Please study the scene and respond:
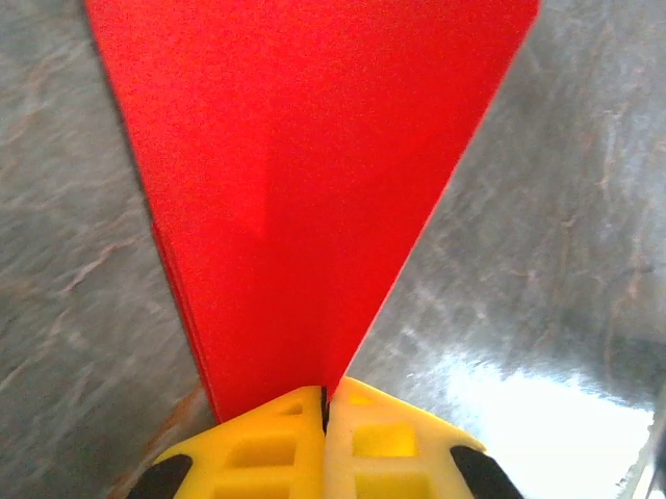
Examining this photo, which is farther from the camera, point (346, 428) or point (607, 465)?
point (607, 465)

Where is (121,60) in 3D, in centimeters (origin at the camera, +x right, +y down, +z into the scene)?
(-3.9, -3.6, 7.7)

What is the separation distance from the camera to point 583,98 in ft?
0.626

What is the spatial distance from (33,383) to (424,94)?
116mm

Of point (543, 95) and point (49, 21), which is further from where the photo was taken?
point (543, 95)

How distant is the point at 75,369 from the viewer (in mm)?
73

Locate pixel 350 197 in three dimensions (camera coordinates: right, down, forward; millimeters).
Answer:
(6, -14, 106)

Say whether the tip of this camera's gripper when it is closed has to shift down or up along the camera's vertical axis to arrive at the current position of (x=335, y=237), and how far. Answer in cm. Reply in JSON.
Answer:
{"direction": "up", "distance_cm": 3.8}

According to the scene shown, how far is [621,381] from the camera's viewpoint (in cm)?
21.4

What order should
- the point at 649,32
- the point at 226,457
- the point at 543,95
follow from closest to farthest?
the point at 226,457 < the point at 543,95 < the point at 649,32

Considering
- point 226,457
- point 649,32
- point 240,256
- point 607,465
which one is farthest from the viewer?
point 649,32

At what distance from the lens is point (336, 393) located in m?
0.083

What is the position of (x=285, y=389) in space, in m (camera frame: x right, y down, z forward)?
(-0.010, 0.031, 0.092)

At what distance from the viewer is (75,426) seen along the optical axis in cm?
7.3

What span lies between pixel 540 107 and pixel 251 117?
5.27 inches

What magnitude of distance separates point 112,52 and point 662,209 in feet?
1.001

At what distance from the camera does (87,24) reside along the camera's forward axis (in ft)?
0.245

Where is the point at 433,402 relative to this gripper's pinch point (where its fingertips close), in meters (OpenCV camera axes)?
(0.032, 0.013, 0.035)

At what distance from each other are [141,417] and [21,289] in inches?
1.26

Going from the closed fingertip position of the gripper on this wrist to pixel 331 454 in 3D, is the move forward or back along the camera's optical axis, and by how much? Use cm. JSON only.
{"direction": "back", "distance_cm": 3.1}

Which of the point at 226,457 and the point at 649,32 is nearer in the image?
the point at 226,457

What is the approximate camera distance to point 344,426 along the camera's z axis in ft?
0.228

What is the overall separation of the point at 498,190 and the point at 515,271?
32 millimetres

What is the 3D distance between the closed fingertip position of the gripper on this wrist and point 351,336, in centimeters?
1.7

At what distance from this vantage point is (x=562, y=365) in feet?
0.581

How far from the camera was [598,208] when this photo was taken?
200mm

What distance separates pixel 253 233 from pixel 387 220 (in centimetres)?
4.0
